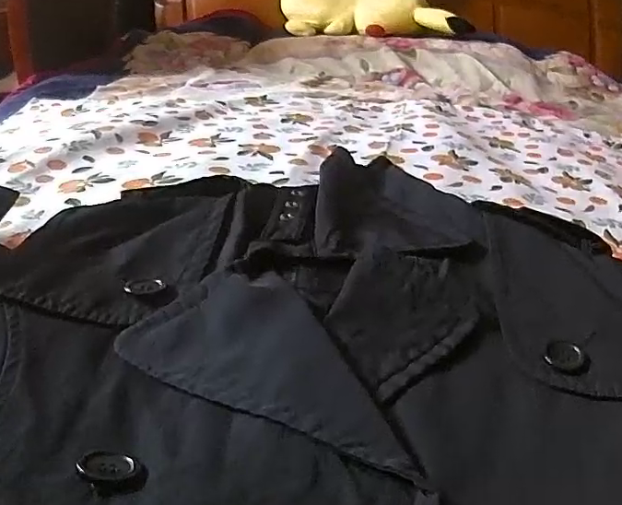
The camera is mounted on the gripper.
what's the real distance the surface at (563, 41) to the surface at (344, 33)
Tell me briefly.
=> Close to 28.0 inches.
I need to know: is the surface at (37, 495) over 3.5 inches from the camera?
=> Yes.
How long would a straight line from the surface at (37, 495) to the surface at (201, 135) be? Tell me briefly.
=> Looks like 22.2 inches.
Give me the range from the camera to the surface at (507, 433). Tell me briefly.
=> The surface at (507, 433) sits about 8.9 inches away.
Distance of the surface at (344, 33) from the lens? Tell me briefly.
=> 58.7 inches, roughly.
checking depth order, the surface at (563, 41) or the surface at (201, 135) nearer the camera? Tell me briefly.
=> The surface at (201, 135) is the nearer one.
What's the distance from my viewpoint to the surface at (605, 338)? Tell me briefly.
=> It's roughly 11.1 inches from the lens.
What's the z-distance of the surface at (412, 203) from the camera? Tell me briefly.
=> Maybe 17.1 inches.
